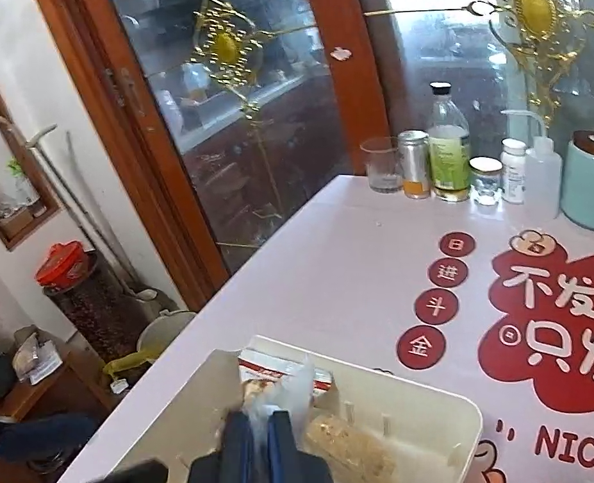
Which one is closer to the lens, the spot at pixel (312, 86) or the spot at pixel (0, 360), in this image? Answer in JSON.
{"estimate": "spot at pixel (312, 86)"}
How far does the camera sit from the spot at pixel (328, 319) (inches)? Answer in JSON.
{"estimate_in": 18.7}
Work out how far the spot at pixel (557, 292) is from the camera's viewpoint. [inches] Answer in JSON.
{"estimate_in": 16.5}
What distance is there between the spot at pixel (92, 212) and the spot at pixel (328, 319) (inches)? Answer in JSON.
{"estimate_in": 48.8}
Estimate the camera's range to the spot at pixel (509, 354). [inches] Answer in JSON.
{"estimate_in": 14.5}
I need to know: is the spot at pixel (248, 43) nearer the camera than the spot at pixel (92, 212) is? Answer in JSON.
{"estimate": true}
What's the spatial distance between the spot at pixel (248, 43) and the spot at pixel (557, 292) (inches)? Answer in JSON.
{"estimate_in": 29.8}
